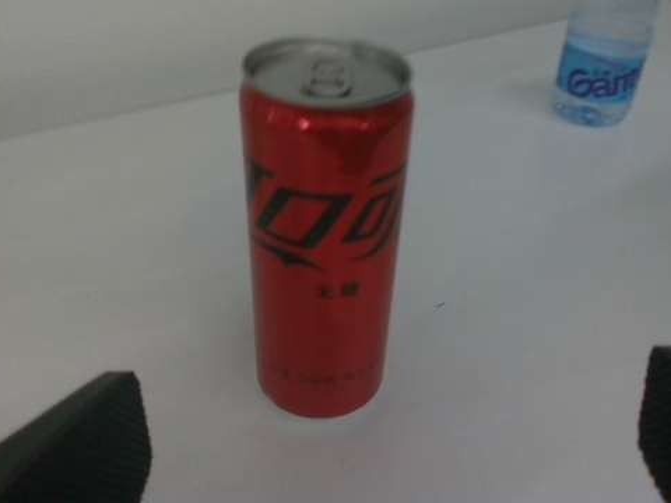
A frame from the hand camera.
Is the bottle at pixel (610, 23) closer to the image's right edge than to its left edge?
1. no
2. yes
2
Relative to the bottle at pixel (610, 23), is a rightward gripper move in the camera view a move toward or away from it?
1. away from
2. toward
2
